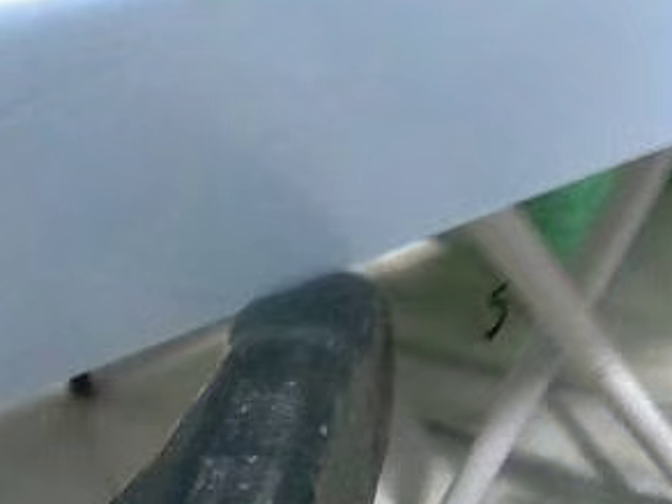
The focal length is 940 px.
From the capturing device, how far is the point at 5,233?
8.1 centimetres

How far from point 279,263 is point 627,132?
0.043 metres

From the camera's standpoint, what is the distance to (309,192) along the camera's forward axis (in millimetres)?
89

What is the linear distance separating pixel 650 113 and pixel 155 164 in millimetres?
57

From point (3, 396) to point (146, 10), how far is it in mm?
41

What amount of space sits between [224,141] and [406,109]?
0.018m

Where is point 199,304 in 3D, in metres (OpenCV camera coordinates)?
(-0.013, 0.005, 0.093)

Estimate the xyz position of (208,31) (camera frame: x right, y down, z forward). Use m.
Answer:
(-0.010, -0.017, 0.075)

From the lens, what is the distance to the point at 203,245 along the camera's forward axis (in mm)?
88

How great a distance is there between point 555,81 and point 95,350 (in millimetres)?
53

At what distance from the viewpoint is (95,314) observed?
0.090 m

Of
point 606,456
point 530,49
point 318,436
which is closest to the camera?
point 318,436

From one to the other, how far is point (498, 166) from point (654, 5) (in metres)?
0.024

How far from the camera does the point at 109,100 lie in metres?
0.075

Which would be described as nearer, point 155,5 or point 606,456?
point 155,5

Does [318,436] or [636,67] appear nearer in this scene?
[318,436]

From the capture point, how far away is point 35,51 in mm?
71

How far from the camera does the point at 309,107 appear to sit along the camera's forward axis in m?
0.083

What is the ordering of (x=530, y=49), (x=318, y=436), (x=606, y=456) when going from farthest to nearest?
(x=606, y=456)
(x=530, y=49)
(x=318, y=436)

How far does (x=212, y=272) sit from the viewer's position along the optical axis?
9.1 cm

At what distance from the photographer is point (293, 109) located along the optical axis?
8.2 centimetres

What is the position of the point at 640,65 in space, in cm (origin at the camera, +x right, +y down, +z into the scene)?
(3.3, -2.1, 9.8)
